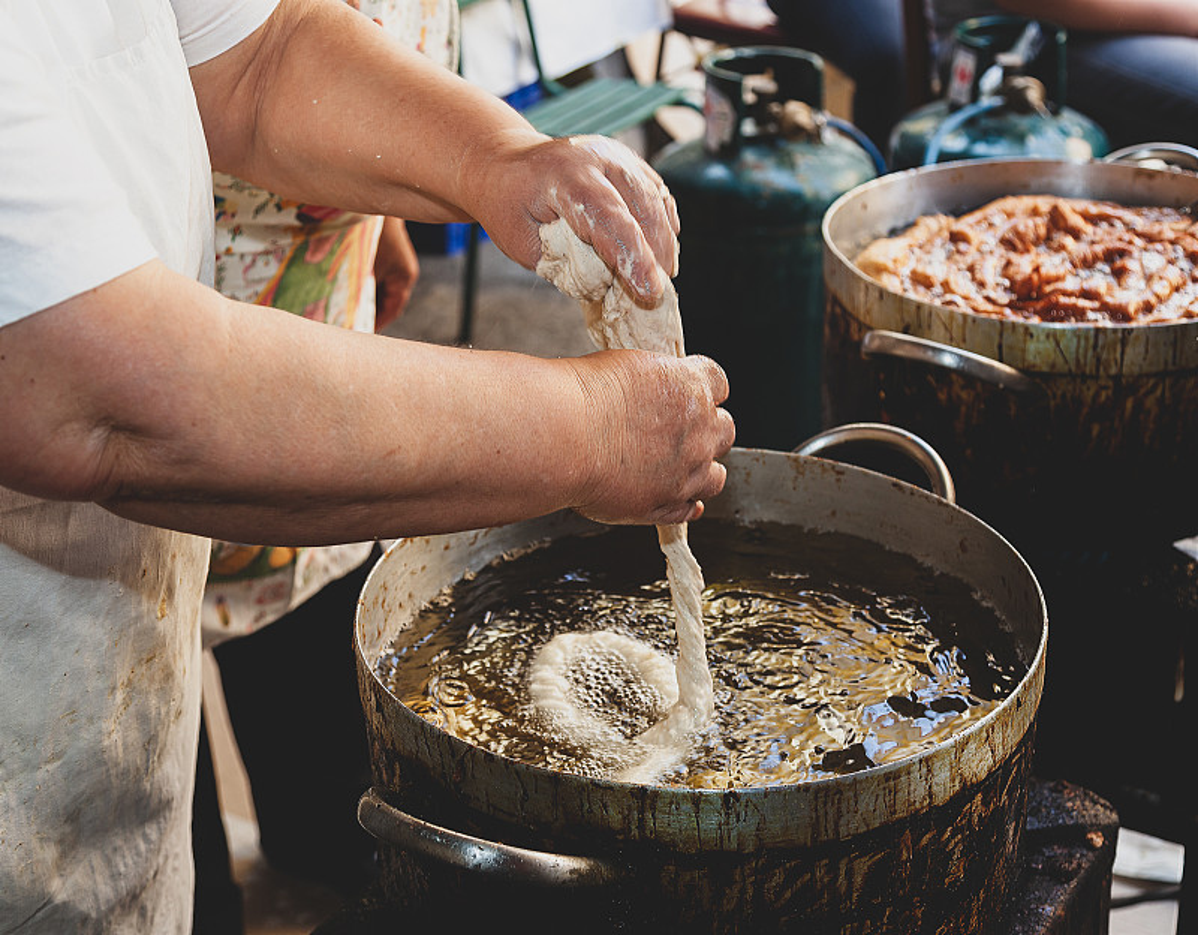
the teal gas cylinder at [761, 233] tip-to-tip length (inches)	20
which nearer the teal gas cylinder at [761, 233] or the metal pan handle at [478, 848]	metal pan handle
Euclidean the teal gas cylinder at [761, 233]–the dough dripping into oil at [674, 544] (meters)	1.05
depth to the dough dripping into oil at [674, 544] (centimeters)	129
